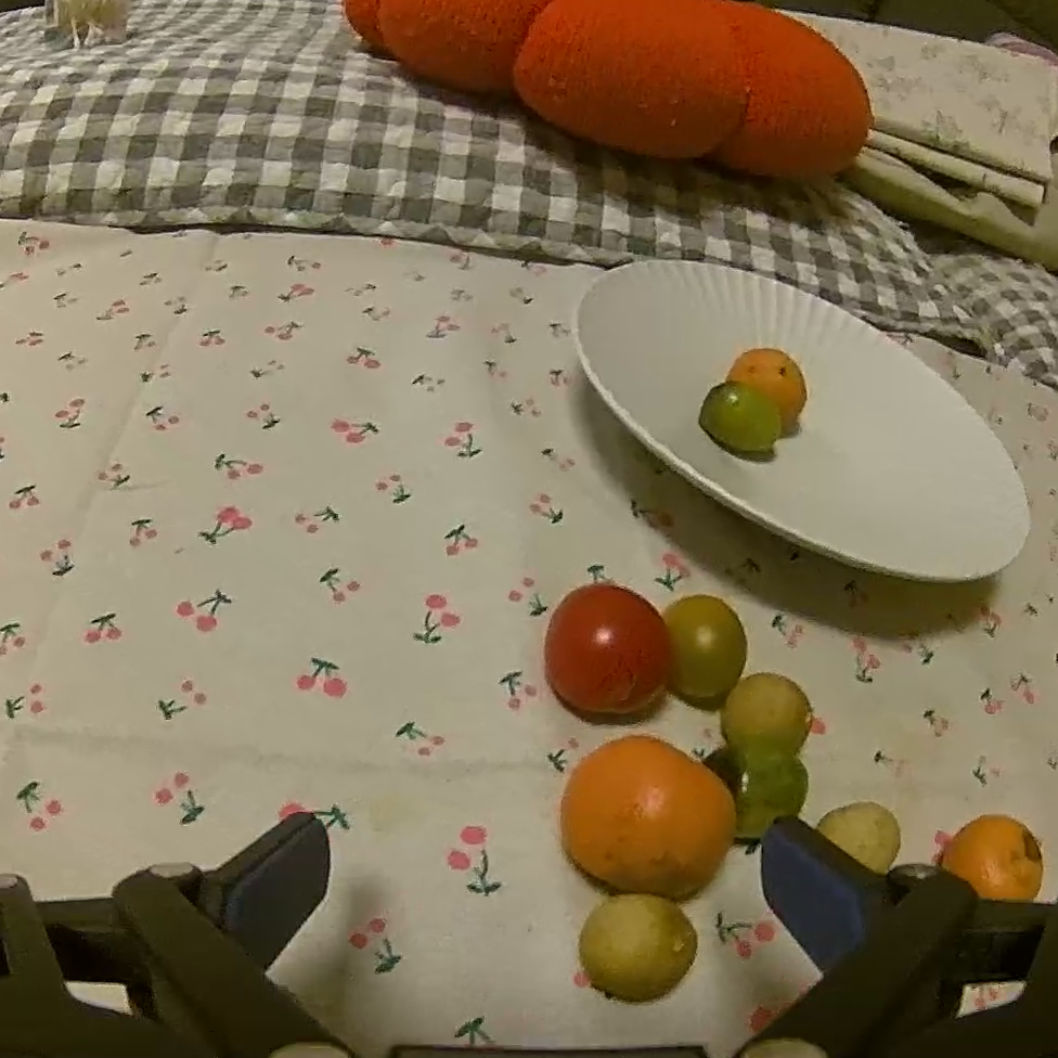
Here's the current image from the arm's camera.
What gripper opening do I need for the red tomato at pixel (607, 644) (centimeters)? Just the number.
3.5
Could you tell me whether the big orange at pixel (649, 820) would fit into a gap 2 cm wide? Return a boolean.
false
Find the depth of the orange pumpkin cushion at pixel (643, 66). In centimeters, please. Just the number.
34.4
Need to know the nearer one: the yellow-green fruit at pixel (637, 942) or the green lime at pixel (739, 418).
yellow-green fruit
